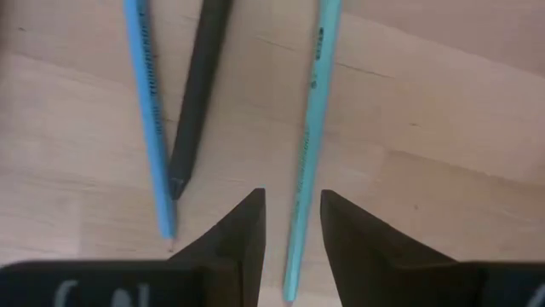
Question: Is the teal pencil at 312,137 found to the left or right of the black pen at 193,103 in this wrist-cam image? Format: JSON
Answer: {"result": "right"}

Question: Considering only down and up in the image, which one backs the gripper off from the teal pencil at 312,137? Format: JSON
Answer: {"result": "down"}

